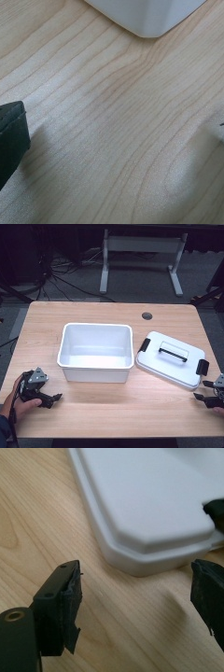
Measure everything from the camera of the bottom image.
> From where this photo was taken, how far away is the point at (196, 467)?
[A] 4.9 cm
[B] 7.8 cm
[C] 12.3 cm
C
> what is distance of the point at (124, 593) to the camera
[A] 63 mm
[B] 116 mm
B
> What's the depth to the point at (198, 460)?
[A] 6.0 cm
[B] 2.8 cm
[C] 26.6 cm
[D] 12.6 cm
D
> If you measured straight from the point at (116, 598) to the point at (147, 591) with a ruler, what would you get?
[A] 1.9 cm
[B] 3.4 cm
A
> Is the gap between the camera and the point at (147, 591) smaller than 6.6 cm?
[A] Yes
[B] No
B
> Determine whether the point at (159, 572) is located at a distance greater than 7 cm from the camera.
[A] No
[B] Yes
B
